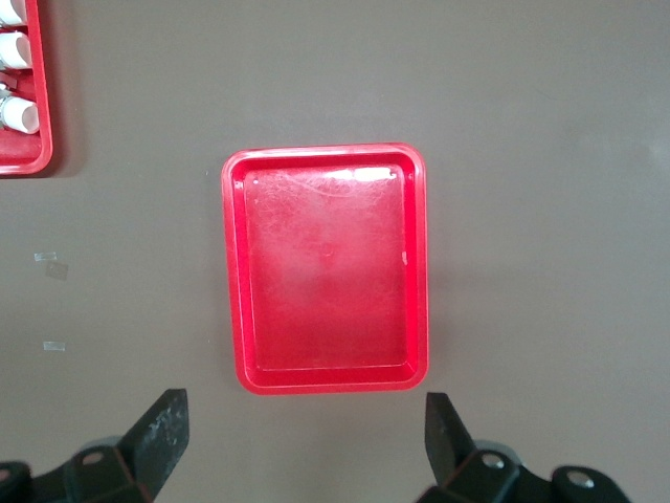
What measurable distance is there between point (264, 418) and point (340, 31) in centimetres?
55.2

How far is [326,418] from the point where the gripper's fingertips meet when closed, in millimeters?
470

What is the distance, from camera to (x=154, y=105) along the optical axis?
0.546 meters

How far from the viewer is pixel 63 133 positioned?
1.809 ft

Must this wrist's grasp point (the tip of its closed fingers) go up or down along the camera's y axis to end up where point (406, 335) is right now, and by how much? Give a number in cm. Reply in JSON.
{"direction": "down", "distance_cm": 5.8}

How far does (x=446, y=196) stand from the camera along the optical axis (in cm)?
55.6

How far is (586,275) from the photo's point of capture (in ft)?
1.859

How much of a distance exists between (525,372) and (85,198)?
67.3 centimetres

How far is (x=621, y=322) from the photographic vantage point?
57.4 cm

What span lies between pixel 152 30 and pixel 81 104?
13.9cm

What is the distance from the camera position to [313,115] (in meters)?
0.545

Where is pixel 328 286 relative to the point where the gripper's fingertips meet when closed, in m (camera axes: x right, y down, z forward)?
(-0.003, -0.013, 0.407)

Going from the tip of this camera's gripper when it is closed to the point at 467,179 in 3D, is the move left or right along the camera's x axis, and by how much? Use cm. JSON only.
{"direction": "right", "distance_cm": 18.8}

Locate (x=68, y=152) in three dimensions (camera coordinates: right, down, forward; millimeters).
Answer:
(-372, -139, 554)

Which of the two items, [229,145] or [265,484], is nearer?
[229,145]

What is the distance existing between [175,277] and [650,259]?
670 mm

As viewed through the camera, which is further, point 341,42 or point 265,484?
point 265,484

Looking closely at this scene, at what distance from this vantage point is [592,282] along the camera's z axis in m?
0.568

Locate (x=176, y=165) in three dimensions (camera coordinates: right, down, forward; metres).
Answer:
(-0.222, -0.121, 0.555)

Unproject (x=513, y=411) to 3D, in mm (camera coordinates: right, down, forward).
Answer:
(258, 232, 591)

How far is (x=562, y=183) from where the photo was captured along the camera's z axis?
0.552 meters

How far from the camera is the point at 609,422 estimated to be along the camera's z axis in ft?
1.941

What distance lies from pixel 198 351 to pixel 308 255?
21.4 cm

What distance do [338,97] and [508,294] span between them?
14.18 inches
